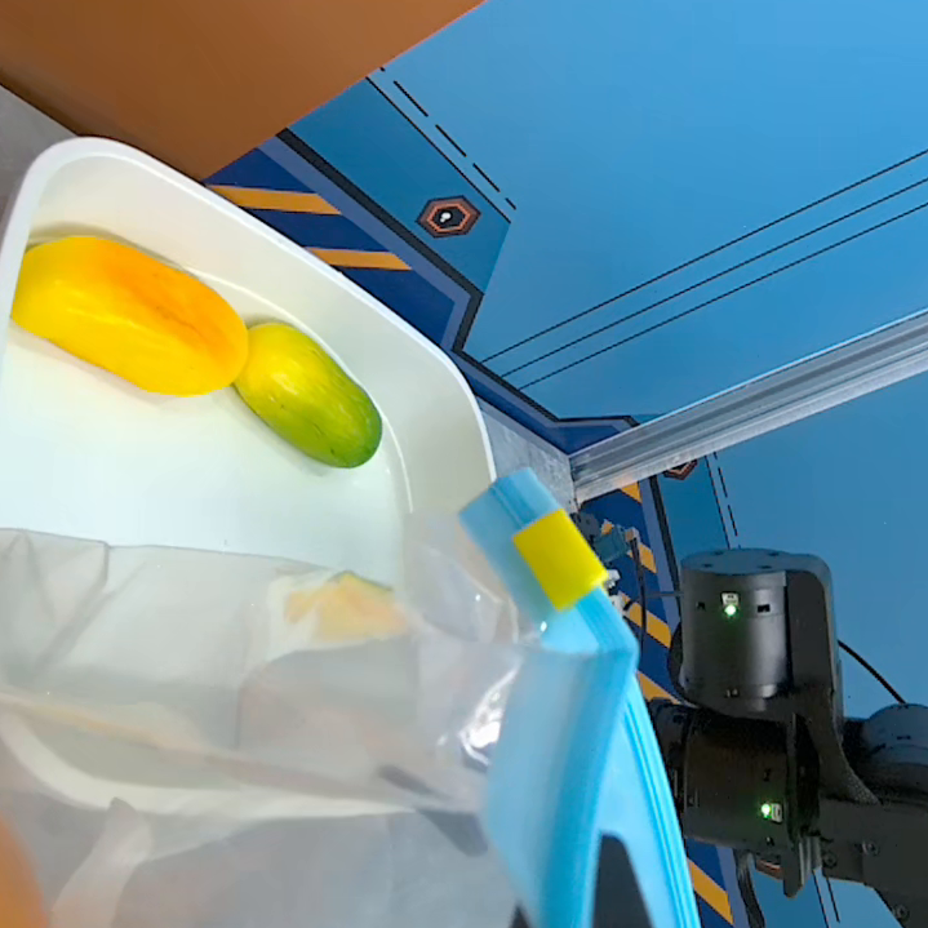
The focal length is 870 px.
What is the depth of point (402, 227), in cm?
65.6
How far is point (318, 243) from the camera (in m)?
0.651
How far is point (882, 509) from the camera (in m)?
0.907
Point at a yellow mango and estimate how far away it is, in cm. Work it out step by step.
Pixel: (125, 311)
Edge pixels: (106, 370), (157, 260)
Size in the image = sqrt((157 - 106)^2 + (370 - 260)^2) = 121 px
True size ≈ 6.0 cm
Depth = focal length * true size / size in the image = 870 * 6.0 / 121 = 43.1 cm
